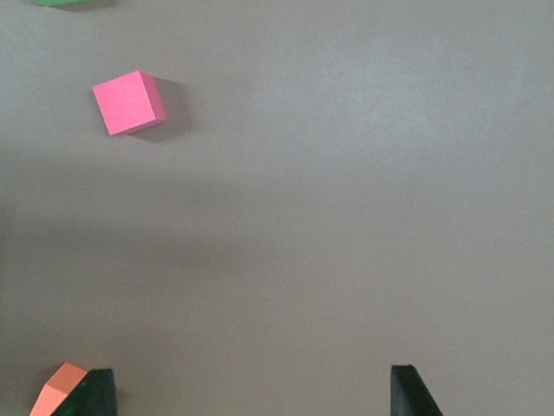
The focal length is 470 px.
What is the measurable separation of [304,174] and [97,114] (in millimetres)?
283

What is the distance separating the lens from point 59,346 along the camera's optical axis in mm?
671

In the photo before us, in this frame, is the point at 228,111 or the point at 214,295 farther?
the point at 214,295

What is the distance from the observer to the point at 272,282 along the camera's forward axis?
2.116 feet

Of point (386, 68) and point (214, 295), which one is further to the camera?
point (214, 295)

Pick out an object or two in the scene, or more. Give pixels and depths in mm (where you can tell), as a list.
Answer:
- orange cube (58, 392)
- red cube (128, 102): 552 mm

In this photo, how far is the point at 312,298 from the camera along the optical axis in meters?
0.65

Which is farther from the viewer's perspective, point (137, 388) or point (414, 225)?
point (137, 388)

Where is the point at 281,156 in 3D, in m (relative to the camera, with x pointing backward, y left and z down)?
(-0.617, -0.006, -0.068)

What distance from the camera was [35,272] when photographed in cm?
65.4

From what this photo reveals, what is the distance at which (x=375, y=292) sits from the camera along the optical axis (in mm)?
643

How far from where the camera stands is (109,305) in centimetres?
65.8

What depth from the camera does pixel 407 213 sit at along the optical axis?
0.62m

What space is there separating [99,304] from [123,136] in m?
0.24

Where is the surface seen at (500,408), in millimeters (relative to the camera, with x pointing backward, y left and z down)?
(-665, -321, 288)

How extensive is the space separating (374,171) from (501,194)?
173 mm

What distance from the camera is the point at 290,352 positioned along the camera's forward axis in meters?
0.66

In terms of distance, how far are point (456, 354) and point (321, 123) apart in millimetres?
375
